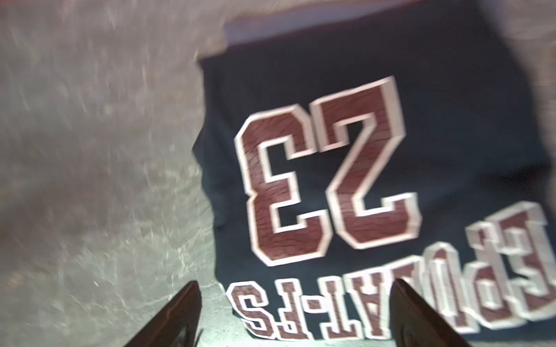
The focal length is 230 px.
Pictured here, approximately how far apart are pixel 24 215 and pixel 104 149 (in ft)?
0.407

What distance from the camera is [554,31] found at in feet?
0.620

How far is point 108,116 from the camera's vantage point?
0.963ft

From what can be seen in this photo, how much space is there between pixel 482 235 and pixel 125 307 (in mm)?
347

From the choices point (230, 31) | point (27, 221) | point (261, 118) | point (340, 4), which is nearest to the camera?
point (261, 118)

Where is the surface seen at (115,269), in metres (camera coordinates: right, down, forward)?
(-0.177, 0.098, 0.273)

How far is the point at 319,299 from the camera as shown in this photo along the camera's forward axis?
19.6cm

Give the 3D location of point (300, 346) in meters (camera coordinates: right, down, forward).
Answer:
(0.022, 0.151, 0.226)

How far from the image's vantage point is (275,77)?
0.219 m

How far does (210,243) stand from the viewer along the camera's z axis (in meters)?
0.253

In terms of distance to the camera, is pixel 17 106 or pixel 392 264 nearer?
pixel 392 264

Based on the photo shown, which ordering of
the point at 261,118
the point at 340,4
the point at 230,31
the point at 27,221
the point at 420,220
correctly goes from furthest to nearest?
1. the point at 27,221
2. the point at 230,31
3. the point at 340,4
4. the point at 261,118
5. the point at 420,220

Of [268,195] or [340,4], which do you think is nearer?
[268,195]

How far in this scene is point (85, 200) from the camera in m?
0.289

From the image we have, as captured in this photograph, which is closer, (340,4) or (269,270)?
(269,270)

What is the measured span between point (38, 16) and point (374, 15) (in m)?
0.440

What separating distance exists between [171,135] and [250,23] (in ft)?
0.493

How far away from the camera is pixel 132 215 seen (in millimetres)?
275

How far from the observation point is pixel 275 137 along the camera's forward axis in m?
0.214

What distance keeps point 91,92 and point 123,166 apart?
10.4 cm

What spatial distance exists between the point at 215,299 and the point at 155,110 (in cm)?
20.8

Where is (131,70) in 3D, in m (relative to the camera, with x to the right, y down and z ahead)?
(-0.178, -0.118, 0.293)

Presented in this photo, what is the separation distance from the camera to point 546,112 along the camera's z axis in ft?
0.613
